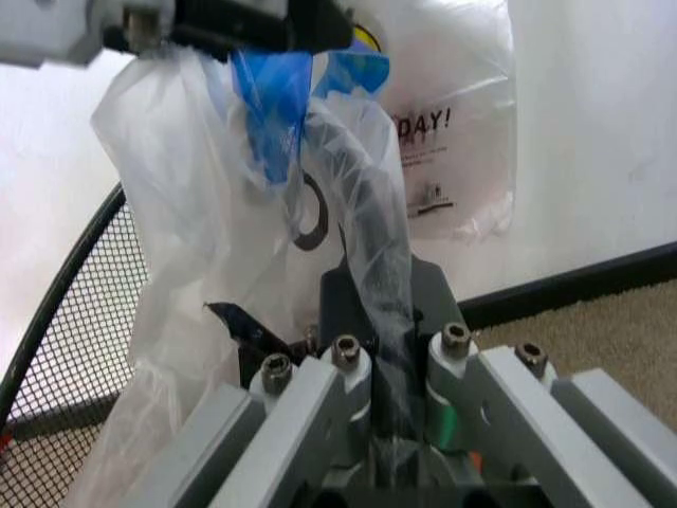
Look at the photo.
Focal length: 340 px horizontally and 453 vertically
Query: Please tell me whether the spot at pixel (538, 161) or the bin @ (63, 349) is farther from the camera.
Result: The bin @ (63, 349).
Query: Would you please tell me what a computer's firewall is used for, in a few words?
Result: Filtering unwanted network traffic
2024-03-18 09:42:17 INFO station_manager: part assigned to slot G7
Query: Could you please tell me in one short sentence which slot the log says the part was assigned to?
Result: The part was assigned to slot G7.
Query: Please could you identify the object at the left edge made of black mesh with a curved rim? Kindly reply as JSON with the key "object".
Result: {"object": "mesh basket or bin"}
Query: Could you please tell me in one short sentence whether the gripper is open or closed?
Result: The gripper looks nearly closed, with its two fingertips close together around some clear plastic.
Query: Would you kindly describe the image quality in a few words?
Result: Fairly bright, slightly soft and grainy
